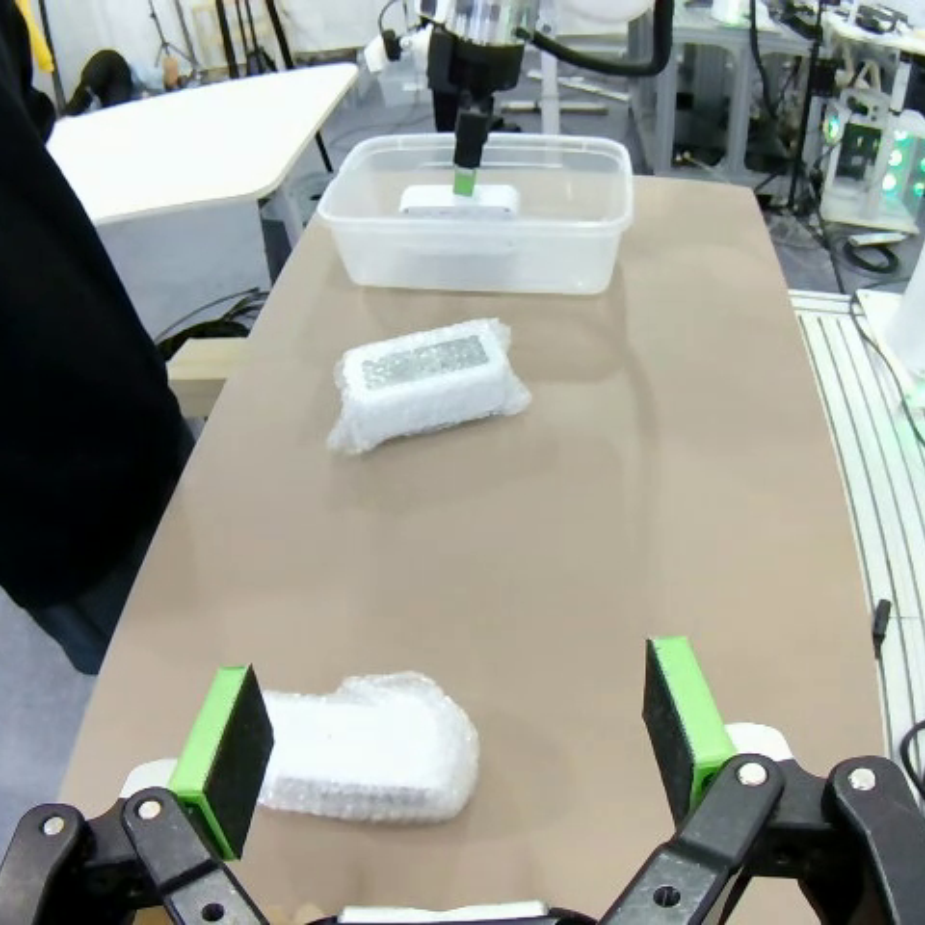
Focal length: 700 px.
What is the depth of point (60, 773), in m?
1.365
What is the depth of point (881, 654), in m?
0.576
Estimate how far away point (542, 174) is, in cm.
80.0
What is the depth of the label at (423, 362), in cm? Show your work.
Physical size ≈ 10.8 cm
Edges: (362, 377), (482, 348)
Apparent size = sqrt((482 - 362)^2 + (377 - 348)^2) = 123 px
Depth = focal length * physical size / apparent size = 700 * 10.8 / 123 = 61.5 cm
